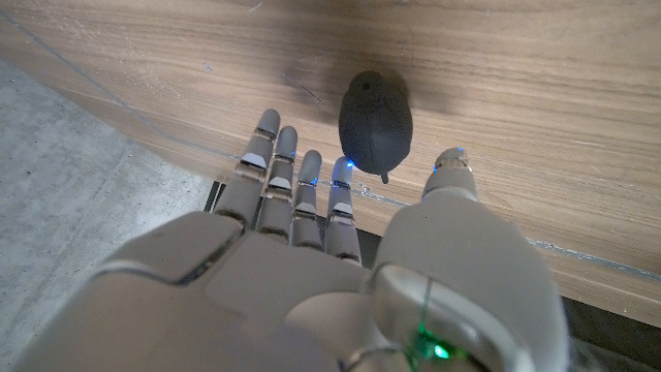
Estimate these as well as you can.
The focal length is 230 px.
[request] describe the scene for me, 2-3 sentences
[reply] A grey robot hand with its fingers extended reaches over the edge of a wood-grain surface. A black bulb-shaped item lies on the surface near the fingertips. Grey concrete-like flooring shows on the left.
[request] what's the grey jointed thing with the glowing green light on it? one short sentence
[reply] It's a robotic hand.
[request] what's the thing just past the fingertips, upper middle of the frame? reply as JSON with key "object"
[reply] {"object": "rubber bulb air blower"}
[request] What distance is point (98, 29) from the camera at in cm? A rough figure will do.
[reply] 22 centimetres
[request] From this vantage point, how far off is the air blower @ (376, 117) in cm? A rough figure will do.
[reply] 13 centimetres
